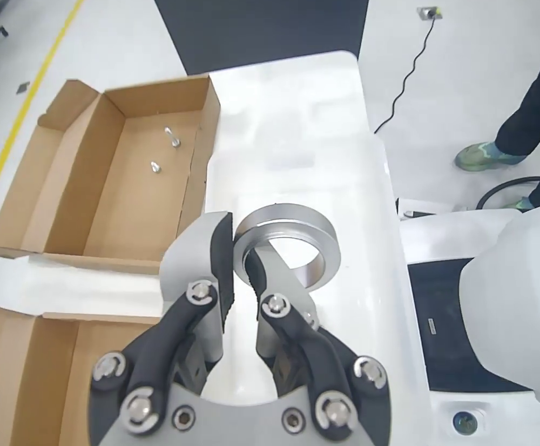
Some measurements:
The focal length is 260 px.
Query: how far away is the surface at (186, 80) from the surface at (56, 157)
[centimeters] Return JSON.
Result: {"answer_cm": 35.5}
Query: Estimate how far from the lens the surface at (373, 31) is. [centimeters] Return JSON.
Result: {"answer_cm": 157.1}
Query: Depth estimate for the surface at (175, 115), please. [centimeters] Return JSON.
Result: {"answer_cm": 48.3}
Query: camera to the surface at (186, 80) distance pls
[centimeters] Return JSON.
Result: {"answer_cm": 42.3}
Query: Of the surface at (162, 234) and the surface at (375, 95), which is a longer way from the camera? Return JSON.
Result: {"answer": "surface at (375, 95)"}
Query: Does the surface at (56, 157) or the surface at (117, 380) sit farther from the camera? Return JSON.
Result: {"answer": "surface at (56, 157)"}
